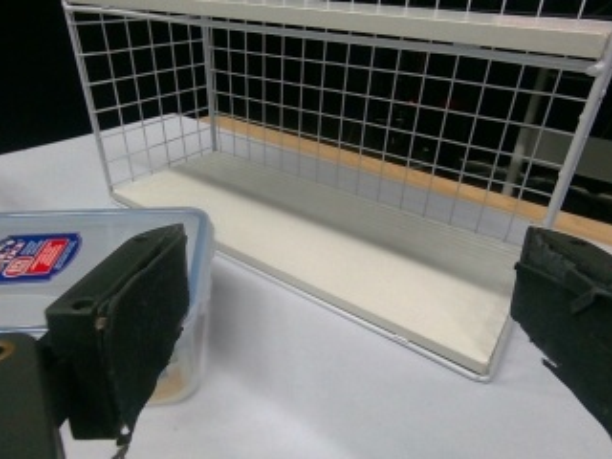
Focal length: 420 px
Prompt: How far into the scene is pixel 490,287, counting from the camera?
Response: Roughly 32.0 centimeters.

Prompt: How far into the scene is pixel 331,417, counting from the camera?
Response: Roughly 23.6 centimeters.

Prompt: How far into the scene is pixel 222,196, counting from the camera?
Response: Roughly 43.6 centimeters.

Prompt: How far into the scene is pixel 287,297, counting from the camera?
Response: Roughly 32.5 centimeters.

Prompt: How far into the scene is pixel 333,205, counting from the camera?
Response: Roughly 42.8 centimeters.

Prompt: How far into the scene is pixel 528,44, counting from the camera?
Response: Roughly 18.5 centimeters.

